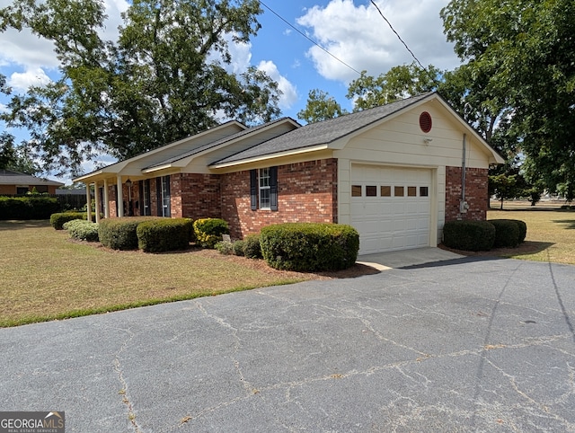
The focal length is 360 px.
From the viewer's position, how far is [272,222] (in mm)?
11633

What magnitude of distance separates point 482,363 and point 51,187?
49460 mm

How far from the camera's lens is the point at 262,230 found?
901cm

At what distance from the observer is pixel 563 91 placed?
15.0 m

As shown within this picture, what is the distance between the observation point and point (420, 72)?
3391 centimetres

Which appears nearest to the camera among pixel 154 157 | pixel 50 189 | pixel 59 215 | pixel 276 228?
pixel 276 228

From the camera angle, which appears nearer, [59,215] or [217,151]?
[217,151]

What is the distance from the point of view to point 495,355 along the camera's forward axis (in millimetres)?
3832

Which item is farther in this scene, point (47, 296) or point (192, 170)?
point (192, 170)

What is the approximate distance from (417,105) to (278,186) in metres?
4.80

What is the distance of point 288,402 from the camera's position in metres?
2.97

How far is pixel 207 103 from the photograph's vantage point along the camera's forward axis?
1167 inches

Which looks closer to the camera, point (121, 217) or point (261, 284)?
point (261, 284)

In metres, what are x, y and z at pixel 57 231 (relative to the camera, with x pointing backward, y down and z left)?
(-20.50, 0.84, 13.06)

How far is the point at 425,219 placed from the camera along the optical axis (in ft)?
38.5

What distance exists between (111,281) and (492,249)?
11.1 m

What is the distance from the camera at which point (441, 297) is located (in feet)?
20.1

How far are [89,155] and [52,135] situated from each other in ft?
10.2

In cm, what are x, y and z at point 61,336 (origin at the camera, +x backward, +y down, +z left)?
(-449, 149, 282)

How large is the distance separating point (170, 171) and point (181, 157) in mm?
782

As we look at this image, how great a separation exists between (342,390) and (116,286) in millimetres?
5517

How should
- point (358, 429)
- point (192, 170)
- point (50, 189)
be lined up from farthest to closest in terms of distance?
point (50, 189) → point (192, 170) → point (358, 429)

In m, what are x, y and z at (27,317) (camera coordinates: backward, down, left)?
(-5.18, 1.45, 3.74)
